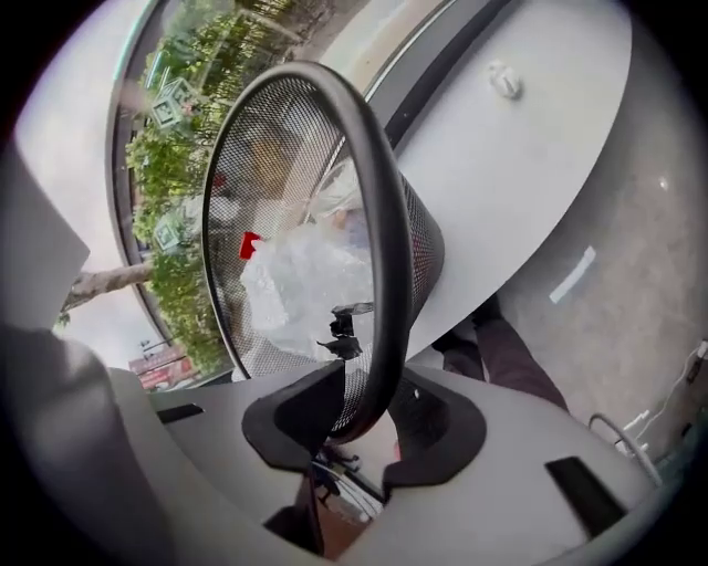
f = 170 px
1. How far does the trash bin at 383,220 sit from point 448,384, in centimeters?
Straight line: 7.7 cm.
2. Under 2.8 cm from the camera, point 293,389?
no
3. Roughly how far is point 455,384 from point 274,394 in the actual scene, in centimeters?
Just about 8.2 cm.
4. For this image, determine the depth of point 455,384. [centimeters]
The camera is 6.5 cm from point 455,384.
